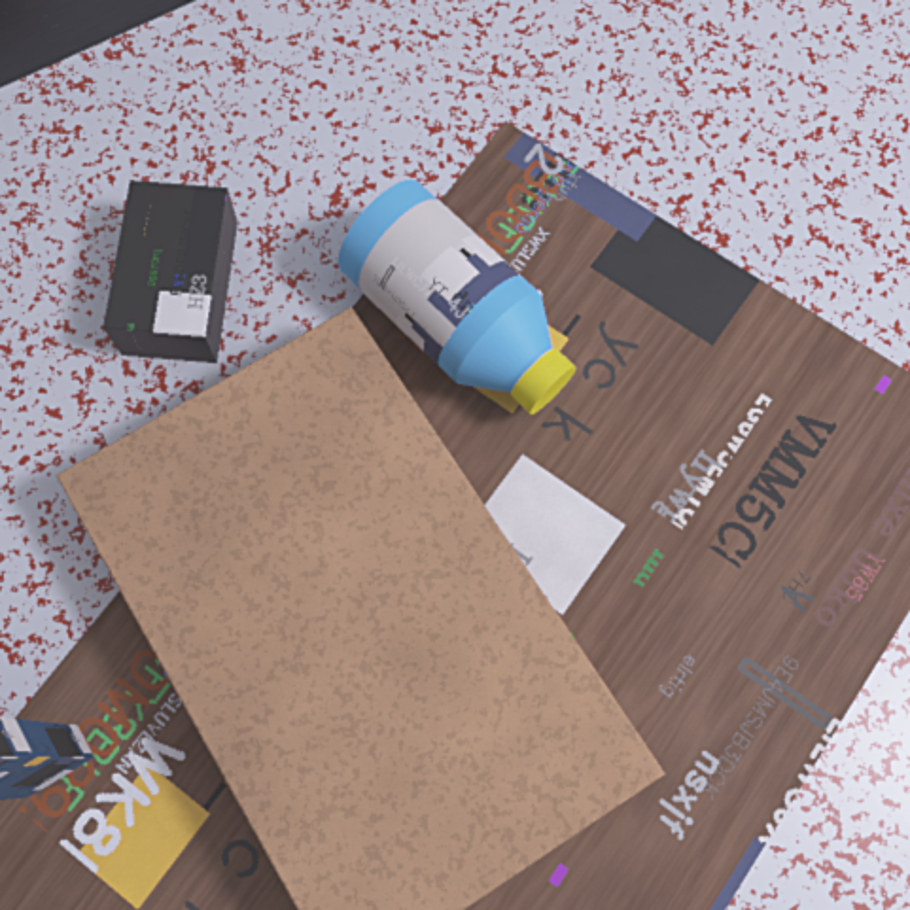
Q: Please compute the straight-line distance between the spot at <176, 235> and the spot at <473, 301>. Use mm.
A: 151
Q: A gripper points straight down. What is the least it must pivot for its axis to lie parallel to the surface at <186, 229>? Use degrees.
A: 90
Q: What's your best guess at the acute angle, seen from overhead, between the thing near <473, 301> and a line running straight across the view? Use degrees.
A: 46
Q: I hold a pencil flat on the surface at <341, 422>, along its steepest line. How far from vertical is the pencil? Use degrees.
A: 90
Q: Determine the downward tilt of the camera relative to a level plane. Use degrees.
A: 72
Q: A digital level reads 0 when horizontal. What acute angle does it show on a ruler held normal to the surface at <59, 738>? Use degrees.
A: 0
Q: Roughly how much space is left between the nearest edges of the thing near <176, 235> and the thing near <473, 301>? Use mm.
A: 58
